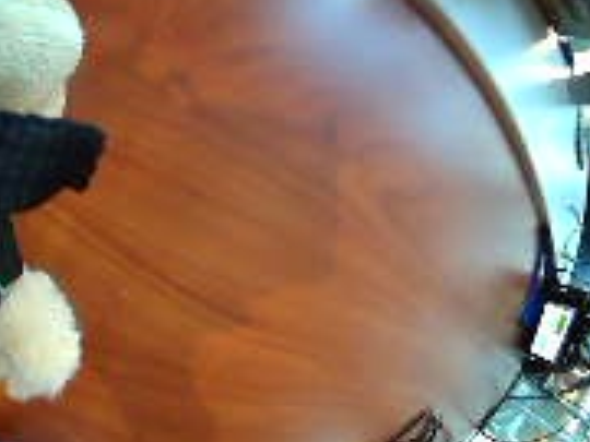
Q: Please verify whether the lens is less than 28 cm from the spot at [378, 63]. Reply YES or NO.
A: YES
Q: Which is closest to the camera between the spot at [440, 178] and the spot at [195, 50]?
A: The spot at [195, 50], by the look of it.
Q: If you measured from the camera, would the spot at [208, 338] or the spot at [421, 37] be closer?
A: Looks like the spot at [208, 338].
